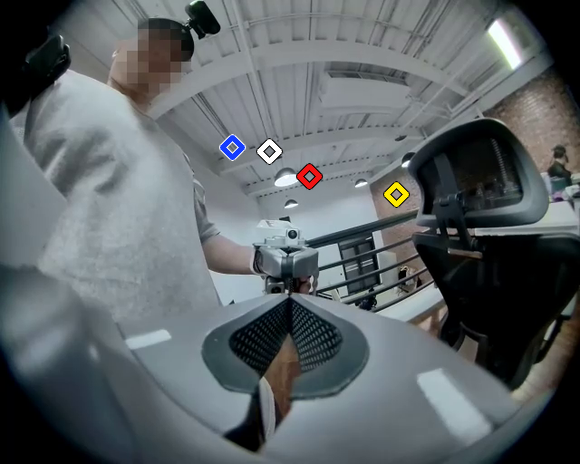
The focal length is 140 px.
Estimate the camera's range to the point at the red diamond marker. 4.45 metres
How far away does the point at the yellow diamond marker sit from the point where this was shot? 4.52 metres
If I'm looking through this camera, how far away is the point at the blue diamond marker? 2.36 metres
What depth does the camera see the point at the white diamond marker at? 2.63 metres
